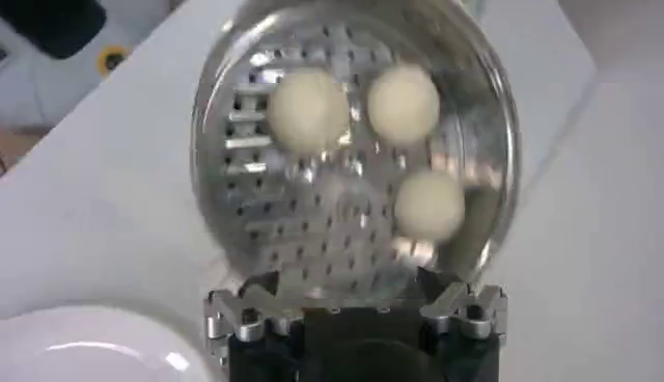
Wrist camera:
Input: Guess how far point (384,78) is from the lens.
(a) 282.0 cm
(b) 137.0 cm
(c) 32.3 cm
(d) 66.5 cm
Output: (c) 32.3 cm
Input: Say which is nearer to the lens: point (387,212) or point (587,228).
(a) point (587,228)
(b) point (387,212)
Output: (b) point (387,212)
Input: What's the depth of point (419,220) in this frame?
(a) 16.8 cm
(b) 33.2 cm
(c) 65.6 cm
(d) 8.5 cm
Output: (b) 33.2 cm
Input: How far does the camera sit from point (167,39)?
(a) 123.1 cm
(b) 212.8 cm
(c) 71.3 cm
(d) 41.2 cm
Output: (d) 41.2 cm
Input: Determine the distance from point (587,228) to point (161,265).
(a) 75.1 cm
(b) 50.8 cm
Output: (a) 75.1 cm
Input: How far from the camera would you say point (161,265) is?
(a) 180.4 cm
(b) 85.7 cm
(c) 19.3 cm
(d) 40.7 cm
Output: (d) 40.7 cm
